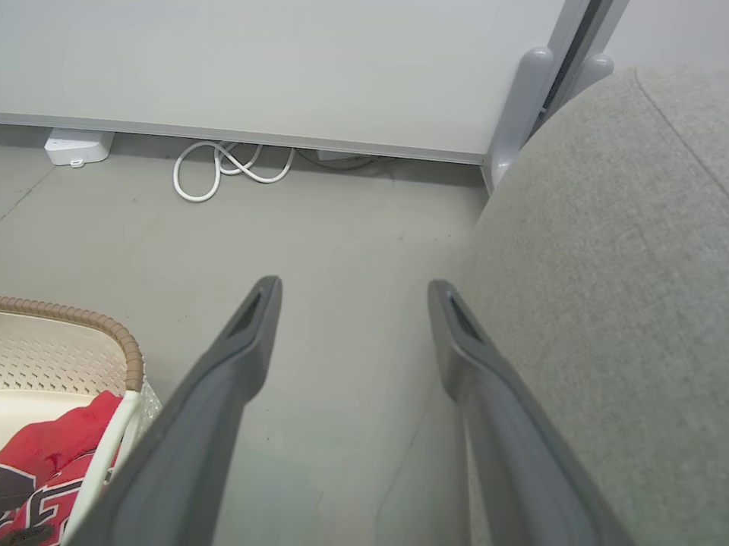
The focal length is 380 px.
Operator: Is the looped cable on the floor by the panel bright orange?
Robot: No, the looped cable on the floor is white.
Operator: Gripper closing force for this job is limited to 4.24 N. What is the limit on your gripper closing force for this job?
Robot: 4.24 N
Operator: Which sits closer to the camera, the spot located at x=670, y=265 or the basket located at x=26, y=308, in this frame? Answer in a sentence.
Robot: Weighing the spot located at x=670, y=265 against the basket located at x=26, y=308 for camera distance, the nearer is the spot located at x=670, y=265.
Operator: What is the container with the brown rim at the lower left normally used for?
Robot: Holding or carrying items
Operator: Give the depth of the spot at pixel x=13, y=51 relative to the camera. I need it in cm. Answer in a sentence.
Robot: In this image, the depth of the spot at pixel x=13, y=51 is roughly 48.8 cm.
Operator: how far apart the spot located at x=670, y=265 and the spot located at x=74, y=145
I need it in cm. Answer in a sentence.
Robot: The spot located at x=74, y=145 lies at a distance from the spot located at x=670, y=265 of about 79.2 cm.
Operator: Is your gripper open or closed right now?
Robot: It is open.
